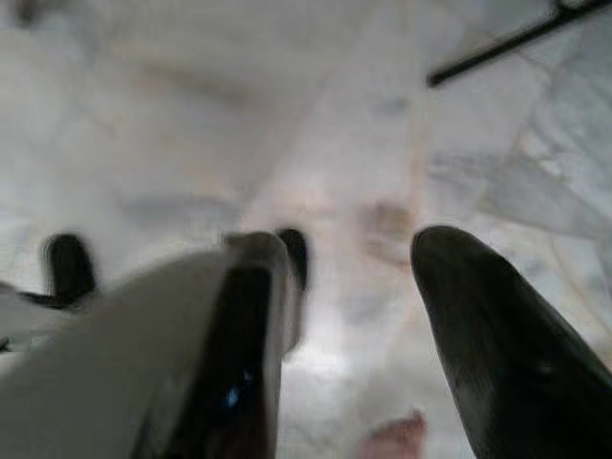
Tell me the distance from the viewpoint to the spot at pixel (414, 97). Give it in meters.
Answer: 0.626 m
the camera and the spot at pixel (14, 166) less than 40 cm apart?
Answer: no
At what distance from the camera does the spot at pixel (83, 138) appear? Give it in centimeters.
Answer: 63.9 cm
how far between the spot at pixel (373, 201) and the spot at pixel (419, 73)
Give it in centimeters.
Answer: 21.1 cm
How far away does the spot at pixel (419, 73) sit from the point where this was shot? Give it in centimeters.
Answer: 60.1 cm
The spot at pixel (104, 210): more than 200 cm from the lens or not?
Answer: no
